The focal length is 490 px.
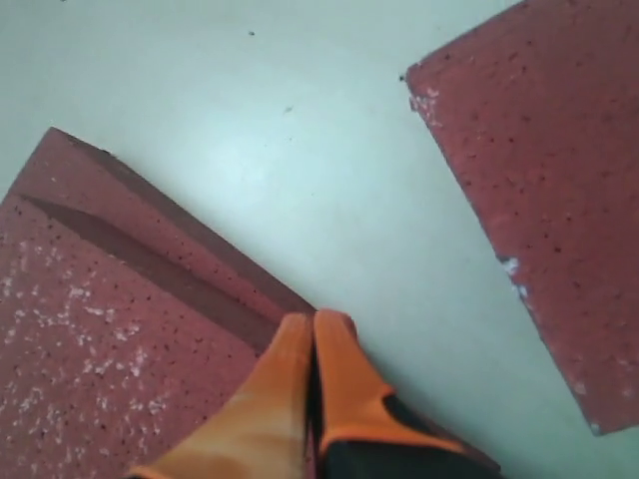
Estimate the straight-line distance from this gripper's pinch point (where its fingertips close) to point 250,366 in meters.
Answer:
0.048

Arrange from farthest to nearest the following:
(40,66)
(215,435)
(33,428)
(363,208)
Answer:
(40,66), (363,208), (33,428), (215,435)

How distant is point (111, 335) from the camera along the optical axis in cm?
18.8

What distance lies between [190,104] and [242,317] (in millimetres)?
198

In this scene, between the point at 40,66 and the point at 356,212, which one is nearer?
the point at 356,212

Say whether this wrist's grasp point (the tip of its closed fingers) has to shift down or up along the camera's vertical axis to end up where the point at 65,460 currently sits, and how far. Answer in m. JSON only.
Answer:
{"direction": "down", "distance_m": 0.057}

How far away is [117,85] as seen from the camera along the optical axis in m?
0.378

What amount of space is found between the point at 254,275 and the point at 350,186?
73mm

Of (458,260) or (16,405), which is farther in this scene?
(458,260)

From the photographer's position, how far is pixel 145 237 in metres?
0.263

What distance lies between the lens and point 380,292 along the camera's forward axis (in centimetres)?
24.8

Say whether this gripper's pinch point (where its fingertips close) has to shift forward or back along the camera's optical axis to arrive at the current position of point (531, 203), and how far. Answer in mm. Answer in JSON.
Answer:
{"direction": "forward", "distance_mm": 22}

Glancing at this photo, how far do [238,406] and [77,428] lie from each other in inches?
5.53

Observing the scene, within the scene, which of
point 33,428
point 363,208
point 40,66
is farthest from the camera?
point 40,66

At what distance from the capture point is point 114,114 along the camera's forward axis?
37.3 cm

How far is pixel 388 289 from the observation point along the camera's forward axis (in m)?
0.247

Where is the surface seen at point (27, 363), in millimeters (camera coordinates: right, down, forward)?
(-118, 59, 202)

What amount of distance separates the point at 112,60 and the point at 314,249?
0.243m

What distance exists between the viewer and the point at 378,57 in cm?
28.9

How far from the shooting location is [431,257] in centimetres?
24.2

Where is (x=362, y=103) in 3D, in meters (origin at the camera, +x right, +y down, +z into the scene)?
(0.026, -0.066, 0.284)

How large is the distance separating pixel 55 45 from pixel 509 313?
41.7 centimetres

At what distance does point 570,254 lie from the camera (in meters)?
0.135

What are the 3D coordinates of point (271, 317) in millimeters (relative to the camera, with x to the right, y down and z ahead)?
(-21, 44, 217)

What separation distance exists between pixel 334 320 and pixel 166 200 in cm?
22.8

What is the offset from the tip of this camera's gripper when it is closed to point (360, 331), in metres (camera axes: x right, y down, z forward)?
(0.022, 0.025, 0.127)

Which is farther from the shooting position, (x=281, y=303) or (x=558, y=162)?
(x=281, y=303)
